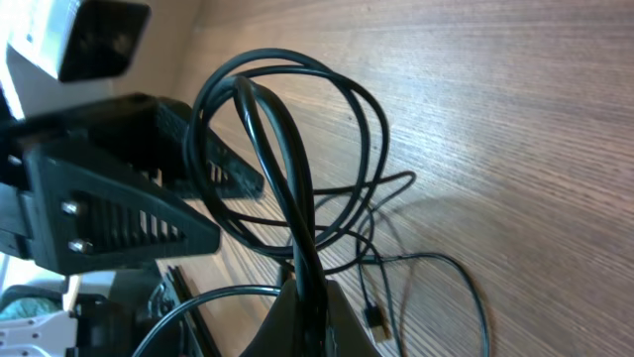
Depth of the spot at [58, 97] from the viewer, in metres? about 0.159 m
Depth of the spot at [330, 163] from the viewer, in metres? about 0.354 m
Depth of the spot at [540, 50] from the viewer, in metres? about 0.224 m
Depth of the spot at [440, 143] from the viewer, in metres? about 0.264 m
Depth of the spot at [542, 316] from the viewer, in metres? about 0.193 m
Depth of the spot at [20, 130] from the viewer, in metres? about 0.137 m
